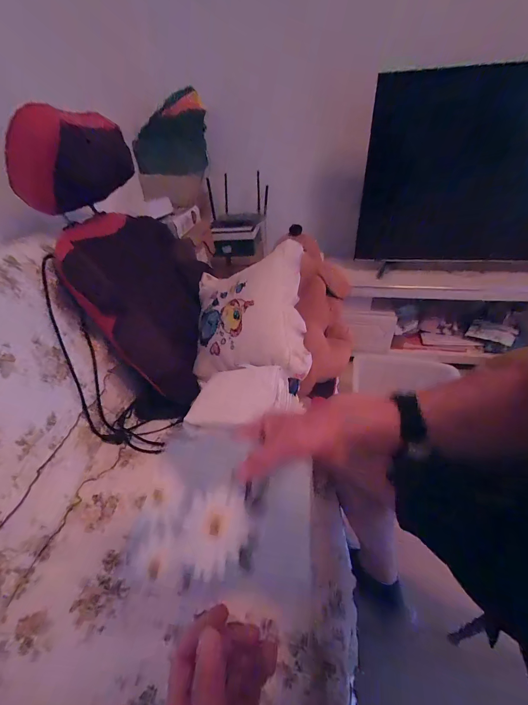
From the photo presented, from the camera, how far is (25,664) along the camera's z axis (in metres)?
0.410

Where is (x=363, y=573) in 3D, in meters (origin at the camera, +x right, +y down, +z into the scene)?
(0.224, 0.496, 0.691)

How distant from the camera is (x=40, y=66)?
3.516 ft

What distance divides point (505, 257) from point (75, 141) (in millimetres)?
1712

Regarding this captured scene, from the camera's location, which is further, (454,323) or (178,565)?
(454,323)

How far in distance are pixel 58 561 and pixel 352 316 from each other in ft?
4.348

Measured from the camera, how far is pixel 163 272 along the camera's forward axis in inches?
33.90

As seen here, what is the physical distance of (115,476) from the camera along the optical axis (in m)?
0.643

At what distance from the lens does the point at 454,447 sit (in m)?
0.575

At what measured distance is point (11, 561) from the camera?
0.469 m

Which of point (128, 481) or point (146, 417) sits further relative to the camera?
point (146, 417)

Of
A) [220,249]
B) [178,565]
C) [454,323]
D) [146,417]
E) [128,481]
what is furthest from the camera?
[454,323]

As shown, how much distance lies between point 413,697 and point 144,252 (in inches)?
44.58

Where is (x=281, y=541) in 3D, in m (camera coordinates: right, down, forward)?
(0.016, 0.176, 0.286)

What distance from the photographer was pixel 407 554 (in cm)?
69.5

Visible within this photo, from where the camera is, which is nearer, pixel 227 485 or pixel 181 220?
pixel 227 485

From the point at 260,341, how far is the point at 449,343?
124.3cm

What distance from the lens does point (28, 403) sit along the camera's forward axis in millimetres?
544

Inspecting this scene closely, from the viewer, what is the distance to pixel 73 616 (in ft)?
1.478

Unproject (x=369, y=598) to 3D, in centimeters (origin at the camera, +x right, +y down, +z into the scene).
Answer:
(22.9, 53.7, 67.2)

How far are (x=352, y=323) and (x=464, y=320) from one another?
59.9cm

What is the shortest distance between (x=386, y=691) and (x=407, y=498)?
1.253 feet

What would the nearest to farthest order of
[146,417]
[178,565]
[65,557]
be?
[178,565] → [65,557] → [146,417]
